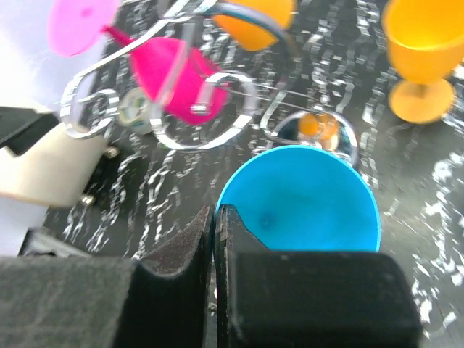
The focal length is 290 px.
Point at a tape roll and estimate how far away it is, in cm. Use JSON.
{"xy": [135, 106], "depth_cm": 67.4}
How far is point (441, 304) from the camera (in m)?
0.326
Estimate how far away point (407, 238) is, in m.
0.361
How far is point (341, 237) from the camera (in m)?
0.157
